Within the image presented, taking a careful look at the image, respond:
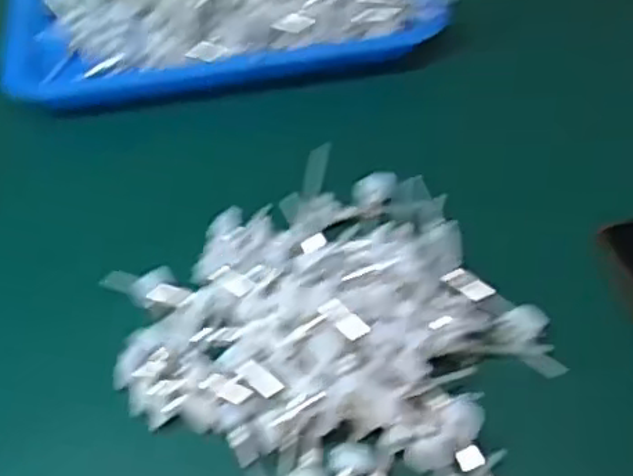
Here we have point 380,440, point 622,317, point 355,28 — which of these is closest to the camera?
point 380,440

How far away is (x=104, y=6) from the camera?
647mm

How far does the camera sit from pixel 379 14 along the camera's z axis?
603 mm

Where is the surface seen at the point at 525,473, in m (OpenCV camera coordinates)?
(0.109, 0.125, 0.430)

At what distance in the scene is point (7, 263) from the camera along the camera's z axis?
68.7 cm

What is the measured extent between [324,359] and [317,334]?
0.52 inches

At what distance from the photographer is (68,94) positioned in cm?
59.9

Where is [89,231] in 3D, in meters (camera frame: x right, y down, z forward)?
(-0.215, -0.006, 0.732)

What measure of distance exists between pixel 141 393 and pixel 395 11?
0.342 meters

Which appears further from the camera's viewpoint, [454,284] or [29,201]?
[29,201]

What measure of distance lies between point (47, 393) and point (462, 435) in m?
0.428

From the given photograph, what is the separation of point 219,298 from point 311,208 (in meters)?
0.096

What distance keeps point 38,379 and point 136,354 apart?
0.973 feet

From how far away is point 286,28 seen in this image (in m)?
0.600

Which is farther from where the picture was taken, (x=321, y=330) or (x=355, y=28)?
(x=355, y=28)

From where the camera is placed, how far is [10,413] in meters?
0.657

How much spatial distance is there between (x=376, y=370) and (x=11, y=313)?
41.3 centimetres

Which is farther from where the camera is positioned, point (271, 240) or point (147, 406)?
point (271, 240)

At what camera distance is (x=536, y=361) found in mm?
442

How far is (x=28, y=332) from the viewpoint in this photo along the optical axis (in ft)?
2.252

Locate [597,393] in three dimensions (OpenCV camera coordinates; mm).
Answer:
(147, 83, 438)

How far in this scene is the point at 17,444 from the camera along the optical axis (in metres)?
0.653

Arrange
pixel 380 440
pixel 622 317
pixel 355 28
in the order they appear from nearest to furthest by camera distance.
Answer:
pixel 380 440, pixel 622 317, pixel 355 28
